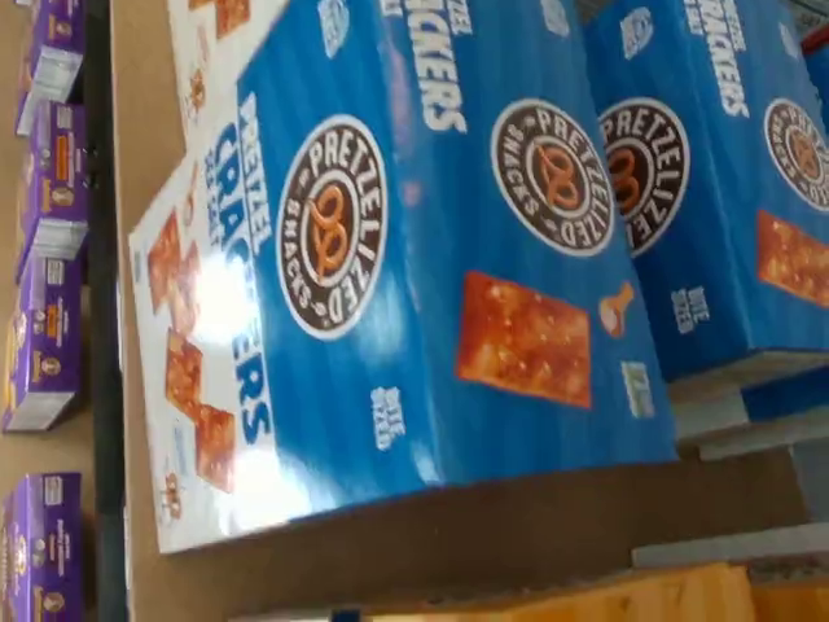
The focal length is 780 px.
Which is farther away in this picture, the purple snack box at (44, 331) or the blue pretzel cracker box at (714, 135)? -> the purple snack box
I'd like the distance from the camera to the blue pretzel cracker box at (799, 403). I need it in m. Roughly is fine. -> 0.33 metres
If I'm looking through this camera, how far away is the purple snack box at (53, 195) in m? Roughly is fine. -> 0.81 metres
